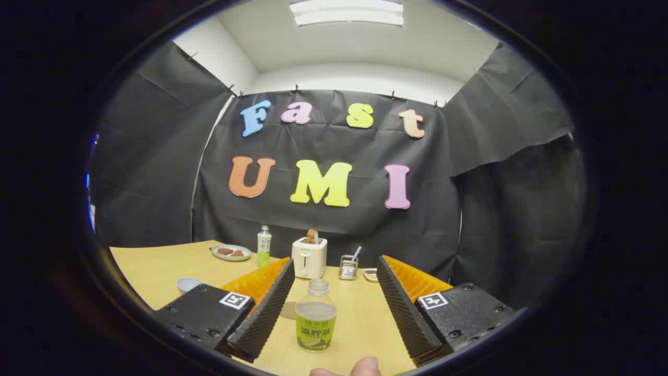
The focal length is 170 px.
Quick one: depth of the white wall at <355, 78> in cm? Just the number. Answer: 109.8
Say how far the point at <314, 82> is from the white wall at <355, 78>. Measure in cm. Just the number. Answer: 34.0
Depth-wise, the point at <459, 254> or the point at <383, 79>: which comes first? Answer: point at <459, 254>
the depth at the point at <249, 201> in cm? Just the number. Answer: 86.8
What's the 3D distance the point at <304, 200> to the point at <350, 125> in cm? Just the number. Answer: 57.6
